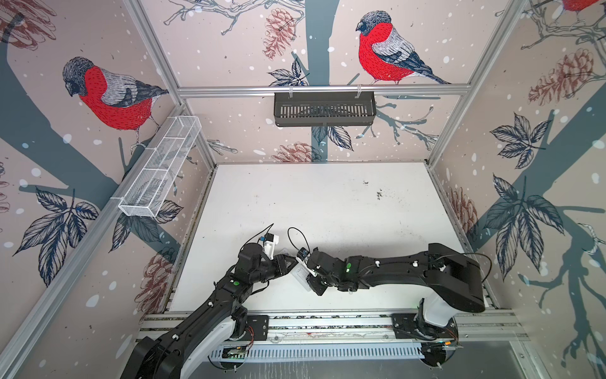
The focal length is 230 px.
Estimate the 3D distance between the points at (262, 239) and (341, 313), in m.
0.37
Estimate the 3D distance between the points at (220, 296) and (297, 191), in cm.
62.9
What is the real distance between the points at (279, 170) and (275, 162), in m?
0.08
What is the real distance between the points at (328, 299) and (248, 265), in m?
0.34
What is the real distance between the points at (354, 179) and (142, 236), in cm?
91.2
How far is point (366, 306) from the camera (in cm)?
79.4
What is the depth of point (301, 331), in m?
0.75
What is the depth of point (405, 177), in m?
1.19
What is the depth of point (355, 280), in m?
0.59
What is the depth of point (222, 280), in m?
0.63
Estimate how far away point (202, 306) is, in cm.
54.4
